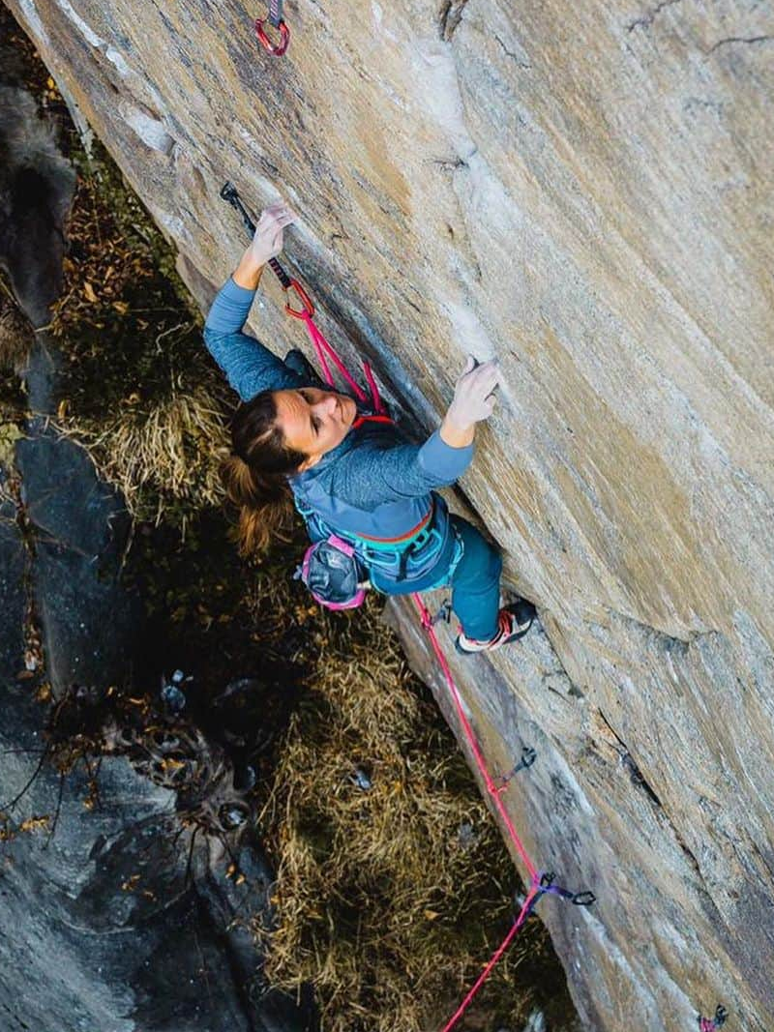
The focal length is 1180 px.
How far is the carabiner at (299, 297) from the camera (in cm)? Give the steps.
Opposite edges: (294, 278), (294, 319)
True span ≈ 13.9 cm
Apparent span = 319 - 278 = 41 px
Depth = focal length · true span / apparent span = 1180 · 13.9 / 41 = 400.0 cm
